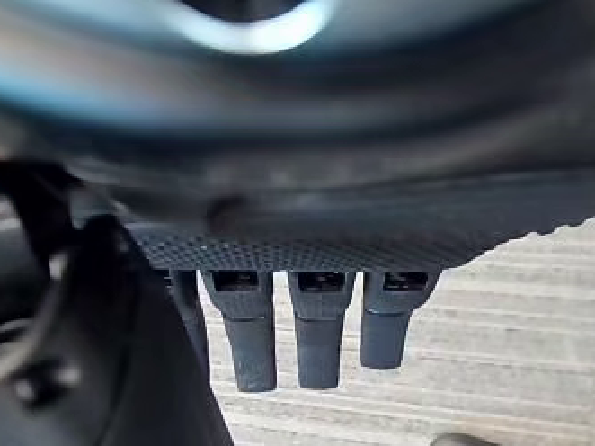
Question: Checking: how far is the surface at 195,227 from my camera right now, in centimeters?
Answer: approx. 6 centimeters

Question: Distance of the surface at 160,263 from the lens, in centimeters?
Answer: approx. 8 centimeters

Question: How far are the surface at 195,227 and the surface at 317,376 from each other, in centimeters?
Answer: approx. 10 centimeters

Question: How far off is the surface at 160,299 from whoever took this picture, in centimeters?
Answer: approx. 6 centimeters

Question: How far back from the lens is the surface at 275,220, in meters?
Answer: approx. 0.06 meters

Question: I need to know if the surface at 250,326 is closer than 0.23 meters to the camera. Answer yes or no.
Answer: yes

